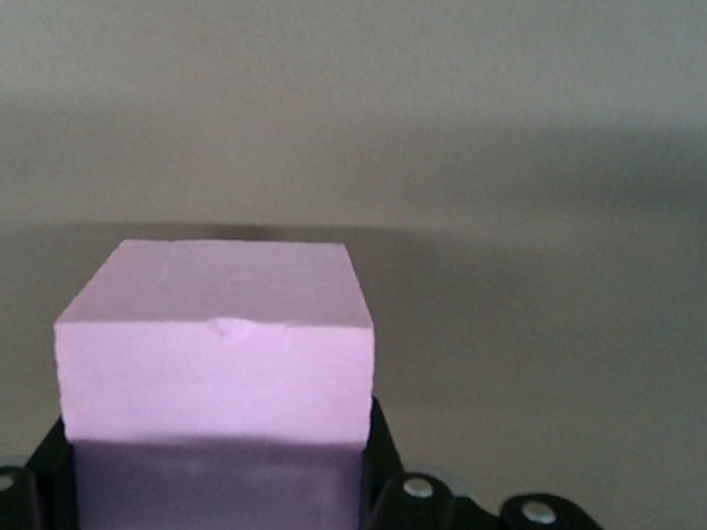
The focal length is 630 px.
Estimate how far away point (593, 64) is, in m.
0.22
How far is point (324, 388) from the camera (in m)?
0.12
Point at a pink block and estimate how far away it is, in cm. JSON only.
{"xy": [215, 359], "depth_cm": 11.9}
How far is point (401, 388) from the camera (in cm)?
23.8
